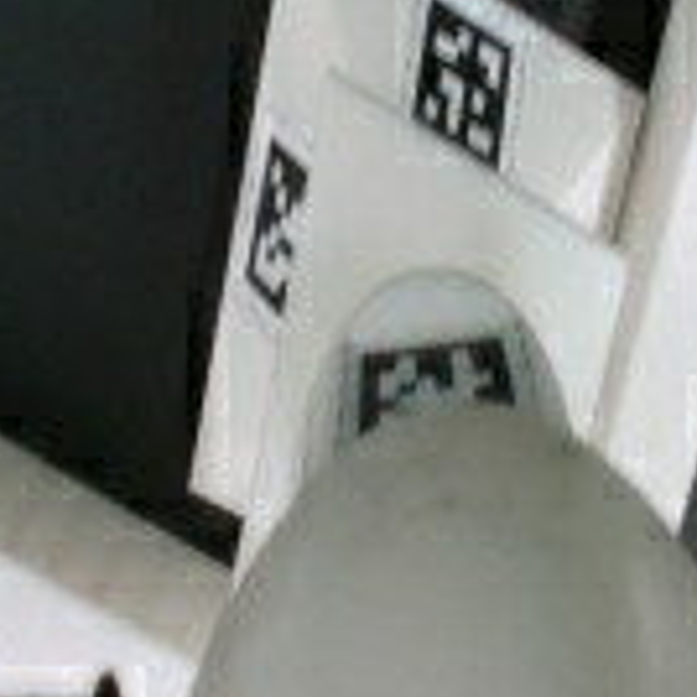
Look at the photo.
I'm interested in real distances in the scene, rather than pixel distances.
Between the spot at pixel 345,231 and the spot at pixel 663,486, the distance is 8.4 cm.
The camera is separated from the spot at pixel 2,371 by 20.9 cm.
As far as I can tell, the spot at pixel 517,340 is 12.1 cm from the camera.
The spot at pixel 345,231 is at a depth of 13.6 cm.
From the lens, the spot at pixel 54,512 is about 20.1 cm away.
